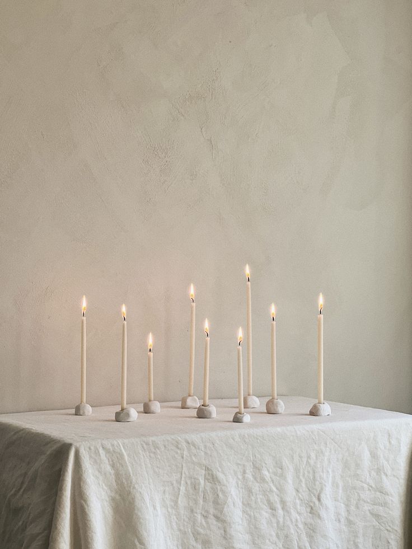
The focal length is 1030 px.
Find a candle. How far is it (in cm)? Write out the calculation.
Pixel: (248, 331)
Edge pixels: (247, 264), (249, 394)
Apparent size = sqrt((249 - 247)**2 + (394 - 264)**2) = 130 px
Actual size ~ 27.0 cm
Distance from the camera = focal length * actual size / apparent size = 1030 * 27.0 / 130 = 213.9 cm
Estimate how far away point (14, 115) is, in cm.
205.3
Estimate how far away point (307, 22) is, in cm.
242.7
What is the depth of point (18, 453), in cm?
180.3
